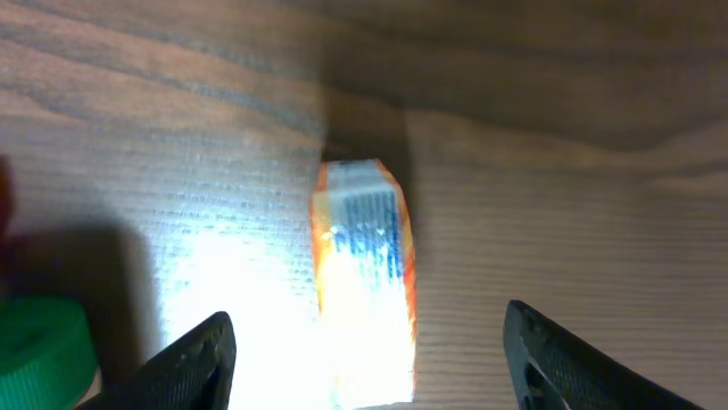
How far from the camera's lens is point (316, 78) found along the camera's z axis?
0.142m

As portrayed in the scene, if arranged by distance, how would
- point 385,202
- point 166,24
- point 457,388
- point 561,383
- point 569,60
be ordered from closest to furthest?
1. point 561,383
2. point 385,202
3. point 166,24
4. point 569,60
5. point 457,388

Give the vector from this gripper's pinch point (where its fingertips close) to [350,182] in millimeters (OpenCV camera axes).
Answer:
(-3, -41, 18)

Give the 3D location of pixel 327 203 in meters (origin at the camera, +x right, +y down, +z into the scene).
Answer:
(-0.009, 0.000, 0.104)

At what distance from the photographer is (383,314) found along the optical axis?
0.109 metres

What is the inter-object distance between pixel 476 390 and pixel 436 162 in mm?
120

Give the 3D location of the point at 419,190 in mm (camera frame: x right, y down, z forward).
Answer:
(25, -5, 158)

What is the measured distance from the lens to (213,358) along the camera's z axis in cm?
8.3

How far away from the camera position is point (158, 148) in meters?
0.142

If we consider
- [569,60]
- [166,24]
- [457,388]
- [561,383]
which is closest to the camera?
[561,383]

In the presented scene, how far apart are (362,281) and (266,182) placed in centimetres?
6.6

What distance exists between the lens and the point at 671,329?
0.631 ft

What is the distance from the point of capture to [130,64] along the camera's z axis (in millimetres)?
134

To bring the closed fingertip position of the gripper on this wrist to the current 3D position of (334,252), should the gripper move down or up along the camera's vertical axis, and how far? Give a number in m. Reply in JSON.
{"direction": "up", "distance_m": 0.021}

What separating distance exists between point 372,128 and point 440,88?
0.032 m

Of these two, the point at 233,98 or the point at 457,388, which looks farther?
the point at 457,388

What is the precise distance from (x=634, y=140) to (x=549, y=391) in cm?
13.6

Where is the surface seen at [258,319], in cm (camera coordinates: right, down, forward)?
(-4.5, 5.1, 16.3)

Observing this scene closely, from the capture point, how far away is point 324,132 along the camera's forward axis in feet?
0.484

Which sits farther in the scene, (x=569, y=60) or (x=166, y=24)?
(x=569, y=60)

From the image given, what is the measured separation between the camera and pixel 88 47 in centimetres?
13.1

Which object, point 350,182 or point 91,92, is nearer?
point 350,182

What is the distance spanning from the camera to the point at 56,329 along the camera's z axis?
0.129 m

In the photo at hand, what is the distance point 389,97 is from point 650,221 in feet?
0.459

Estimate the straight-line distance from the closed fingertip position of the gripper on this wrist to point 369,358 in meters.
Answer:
0.023

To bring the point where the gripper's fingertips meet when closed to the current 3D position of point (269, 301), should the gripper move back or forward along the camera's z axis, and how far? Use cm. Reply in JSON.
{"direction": "forward", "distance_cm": 6.7}

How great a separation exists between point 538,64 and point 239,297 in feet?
0.525
